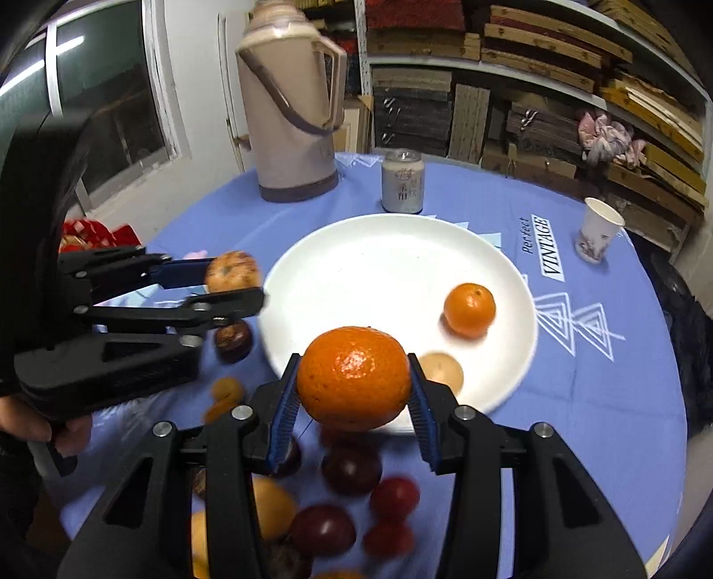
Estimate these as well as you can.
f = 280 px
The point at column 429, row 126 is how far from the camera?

111.6 cm.

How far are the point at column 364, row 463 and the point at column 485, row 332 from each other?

16.3 cm.

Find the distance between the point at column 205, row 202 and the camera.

49.3 cm.

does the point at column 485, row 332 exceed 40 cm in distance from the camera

No.

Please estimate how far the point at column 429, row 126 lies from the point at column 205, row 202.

111.3 cm.

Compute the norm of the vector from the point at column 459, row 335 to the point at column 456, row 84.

125.6 cm.

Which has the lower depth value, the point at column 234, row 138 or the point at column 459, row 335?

The point at column 459, row 335.

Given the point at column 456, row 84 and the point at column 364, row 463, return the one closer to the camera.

The point at column 364, row 463.

